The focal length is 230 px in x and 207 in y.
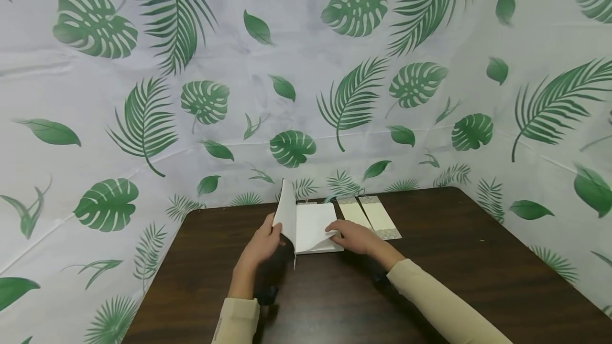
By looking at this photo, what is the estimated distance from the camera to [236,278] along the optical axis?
0.457 meters

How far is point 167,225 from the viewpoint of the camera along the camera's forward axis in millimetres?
722

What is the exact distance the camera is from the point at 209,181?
0.792 m

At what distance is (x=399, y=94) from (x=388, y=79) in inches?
2.39

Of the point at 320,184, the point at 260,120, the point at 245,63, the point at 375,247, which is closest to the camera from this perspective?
the point at 375,247

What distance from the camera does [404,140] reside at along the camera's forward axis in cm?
74.9

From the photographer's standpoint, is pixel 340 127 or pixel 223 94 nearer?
pixel 223 94

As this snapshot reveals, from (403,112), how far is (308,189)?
0.419m

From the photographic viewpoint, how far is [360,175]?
2.718 ft

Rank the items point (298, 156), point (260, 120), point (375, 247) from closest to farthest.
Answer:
point (375, 247), point (260, 120), point (298, 156)

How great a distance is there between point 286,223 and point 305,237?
3.74 inches

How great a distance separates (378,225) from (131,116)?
76.0cm

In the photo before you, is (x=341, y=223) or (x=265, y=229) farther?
(x=341, y=223)

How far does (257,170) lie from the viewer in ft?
2.550

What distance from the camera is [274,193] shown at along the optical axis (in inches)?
32.41

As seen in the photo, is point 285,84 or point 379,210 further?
point 379,210

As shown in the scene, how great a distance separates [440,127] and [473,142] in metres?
0.150

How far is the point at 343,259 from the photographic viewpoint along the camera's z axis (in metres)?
0.622

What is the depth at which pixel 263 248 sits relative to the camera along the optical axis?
0.498 m

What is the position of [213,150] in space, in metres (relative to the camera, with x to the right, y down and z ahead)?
(-0.289, -0.081, 0.734)

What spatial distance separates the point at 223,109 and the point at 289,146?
0.738 ft

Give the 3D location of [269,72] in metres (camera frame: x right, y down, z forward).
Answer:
(-0.089, -0.294, 0.601)

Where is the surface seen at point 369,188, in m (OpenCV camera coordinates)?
(0.253, 0.065, 0.865)
